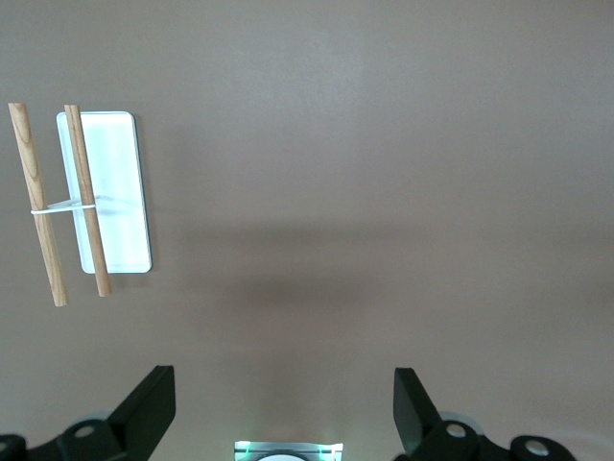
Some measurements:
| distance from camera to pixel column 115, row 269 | 22.8 in |
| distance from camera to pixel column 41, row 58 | 19.8 in |
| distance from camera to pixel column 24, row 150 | 16.1 in |
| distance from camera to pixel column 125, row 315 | 23.7 in |
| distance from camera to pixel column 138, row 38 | 19.6 in |
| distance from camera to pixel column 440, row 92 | 20.4 in |
